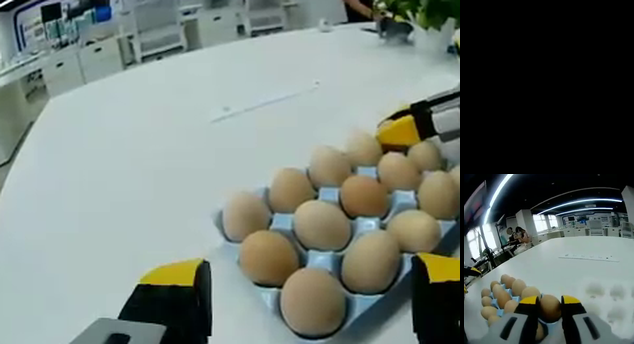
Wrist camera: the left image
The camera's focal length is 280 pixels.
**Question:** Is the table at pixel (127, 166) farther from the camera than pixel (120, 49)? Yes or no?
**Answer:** No.

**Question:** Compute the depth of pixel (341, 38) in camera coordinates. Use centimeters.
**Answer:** It's about 87.2 cm away.

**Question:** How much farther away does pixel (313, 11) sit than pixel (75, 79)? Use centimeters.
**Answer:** 47.0 cm more distance.

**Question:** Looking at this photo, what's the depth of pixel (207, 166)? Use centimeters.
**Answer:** That's 36.7 cm.

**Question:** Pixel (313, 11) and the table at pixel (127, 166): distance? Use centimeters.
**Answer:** ~301.0 cm

